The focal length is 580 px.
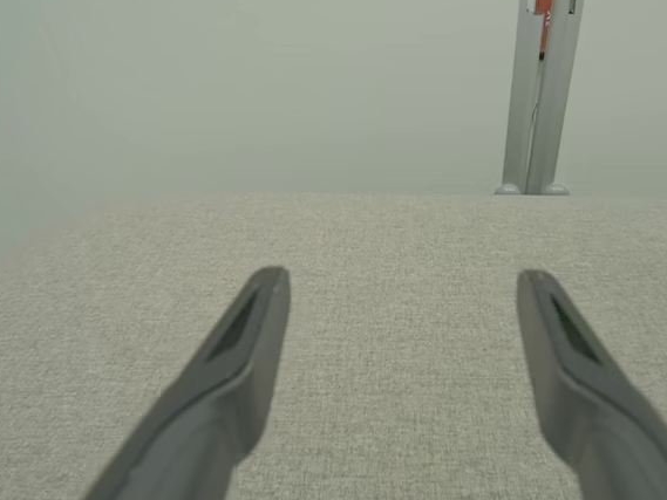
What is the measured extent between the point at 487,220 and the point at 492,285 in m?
0.098

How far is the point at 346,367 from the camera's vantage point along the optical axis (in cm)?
28.0

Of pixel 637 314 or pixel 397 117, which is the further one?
pixel 397 117

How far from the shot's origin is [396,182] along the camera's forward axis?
793 mm

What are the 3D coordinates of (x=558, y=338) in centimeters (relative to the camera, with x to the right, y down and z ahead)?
(3.4, 1.4, 8.4)

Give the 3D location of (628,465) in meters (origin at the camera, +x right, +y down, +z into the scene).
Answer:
(0.035, 0.026, 0.065)

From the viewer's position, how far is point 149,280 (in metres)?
0.370

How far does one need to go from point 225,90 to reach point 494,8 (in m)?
0.350

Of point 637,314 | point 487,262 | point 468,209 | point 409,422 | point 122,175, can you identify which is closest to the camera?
point 409,422

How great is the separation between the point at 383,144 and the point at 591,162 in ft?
0.937

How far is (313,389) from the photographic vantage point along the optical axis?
0.270m

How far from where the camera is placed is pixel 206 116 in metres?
0.768

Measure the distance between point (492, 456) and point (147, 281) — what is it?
0.237 metres

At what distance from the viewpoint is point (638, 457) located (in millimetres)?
65

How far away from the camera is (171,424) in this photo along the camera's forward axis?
0.072 m

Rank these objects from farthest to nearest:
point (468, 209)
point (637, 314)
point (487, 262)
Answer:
point (468, 209), point (487, 262), point (637, 314)

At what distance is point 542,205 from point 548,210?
1.2 centimetres

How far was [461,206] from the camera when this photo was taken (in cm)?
44.2

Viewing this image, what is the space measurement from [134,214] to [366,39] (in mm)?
385

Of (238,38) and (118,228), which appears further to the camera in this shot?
(238,38)

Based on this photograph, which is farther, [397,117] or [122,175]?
[122,175]

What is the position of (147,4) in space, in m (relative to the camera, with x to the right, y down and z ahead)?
(-0.221, -0.295, 0.705)

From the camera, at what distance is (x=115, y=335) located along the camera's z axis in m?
0.322
